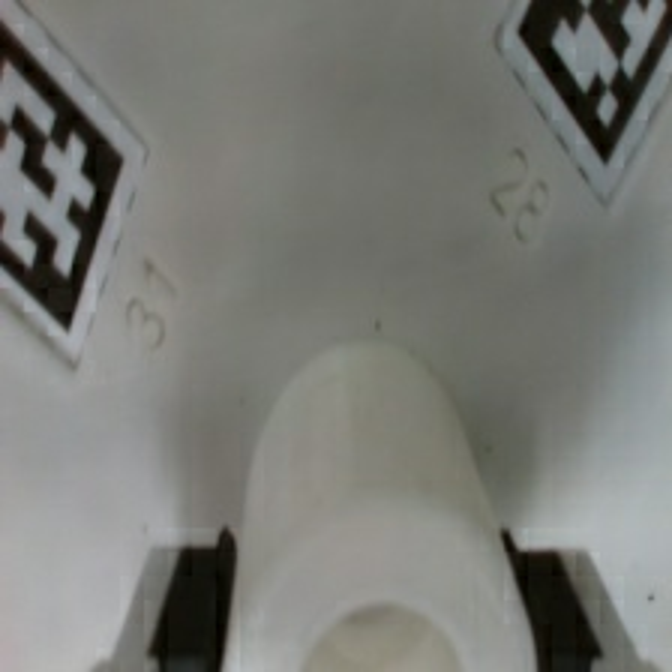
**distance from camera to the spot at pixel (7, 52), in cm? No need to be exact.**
~7 centimeters

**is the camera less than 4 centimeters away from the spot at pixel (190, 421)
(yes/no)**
no

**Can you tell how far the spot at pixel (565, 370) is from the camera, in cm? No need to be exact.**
~9 centimeters

